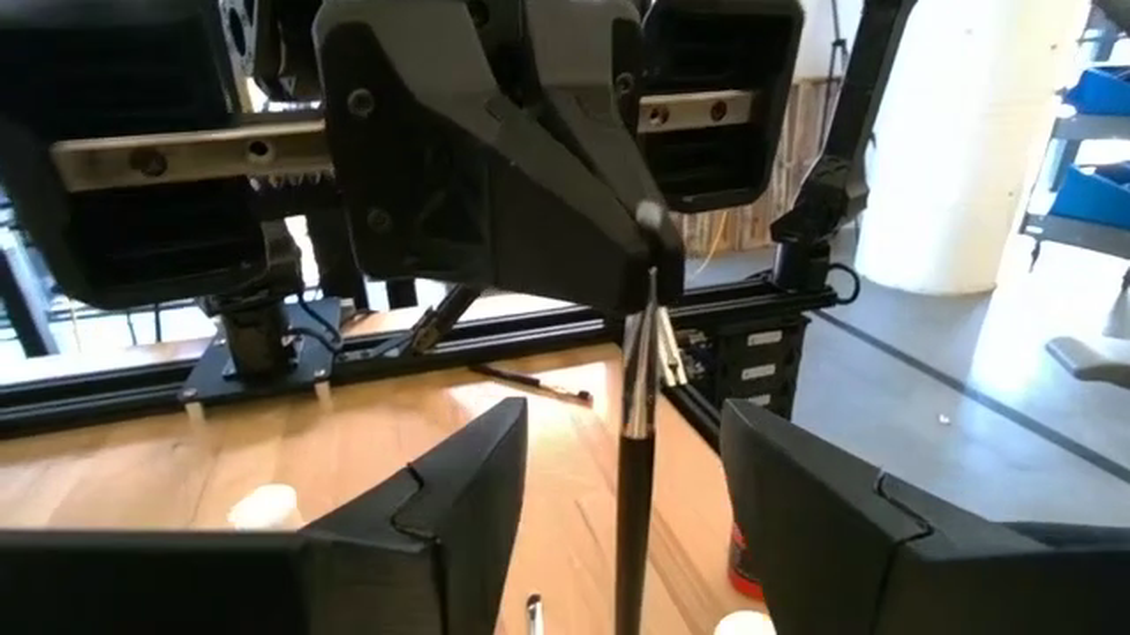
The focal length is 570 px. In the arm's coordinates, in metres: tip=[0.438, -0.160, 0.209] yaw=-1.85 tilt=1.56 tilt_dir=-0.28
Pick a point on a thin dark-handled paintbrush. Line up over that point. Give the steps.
Thin dark-handled paintbrush: at (631, 466)
Going straight down, the gripper lands at: (623, 422)
Gap right in the image: about 0.000 m
Gap up in the image: about -0.012 m
Image right, in the arm's axes = (cos(yaw), sin(yaw)) = (cos(-1.85), sin(-1.85)) = (-0.276, -0.961)
Image up, in the arm's axes = (-sin(yaw), cos(yaw)) = (0.961, -0.276)
Move = gap right * image right + gap up * image up = 0.000 * (-0.276, -0.961) + (-0.012) * (0.961, -0.276) = (-0.012, 0.003) m
New position = tip + move = (0.438, -0.160) + (-0.012, 0.003) = (0.426, -0.157) m
Length of the move = sqrt((-0.012)^2 + 0.003^2) = 0.012 m
Lined up already (within 0.02 m)? 0.012 < 0.02, so yes
